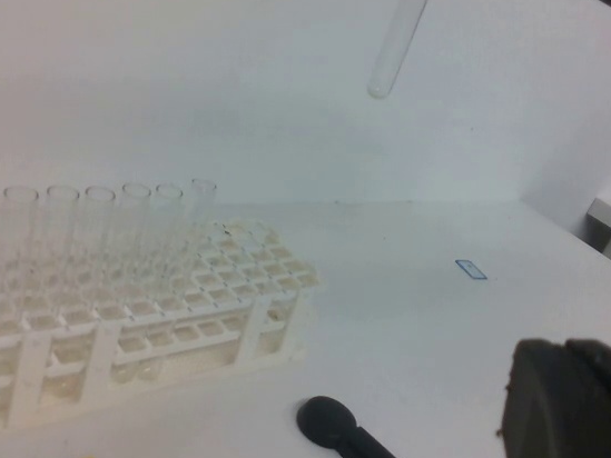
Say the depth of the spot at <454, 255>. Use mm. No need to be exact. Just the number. 823
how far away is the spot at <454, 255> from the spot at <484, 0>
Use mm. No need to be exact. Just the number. 295
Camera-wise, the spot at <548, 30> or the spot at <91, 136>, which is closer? spot at <91, 136>
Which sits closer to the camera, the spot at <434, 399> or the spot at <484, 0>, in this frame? spot at <434, 399>
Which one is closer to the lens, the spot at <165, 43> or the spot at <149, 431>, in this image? spot at <149, 431>
